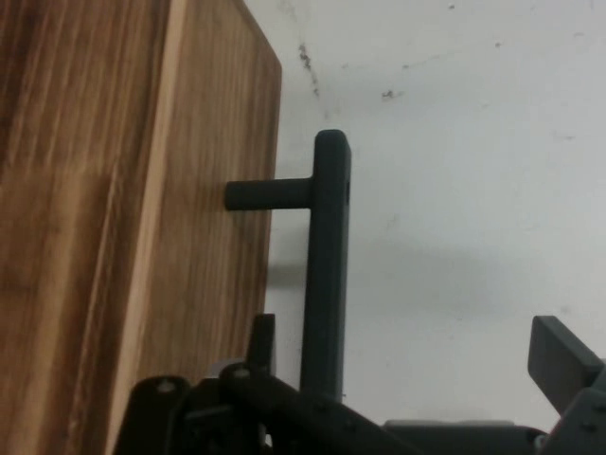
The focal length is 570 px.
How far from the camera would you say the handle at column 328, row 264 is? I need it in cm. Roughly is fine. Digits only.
23
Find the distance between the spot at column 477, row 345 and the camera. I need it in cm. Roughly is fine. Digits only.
27
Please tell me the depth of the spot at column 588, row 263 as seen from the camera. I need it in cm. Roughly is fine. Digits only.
27
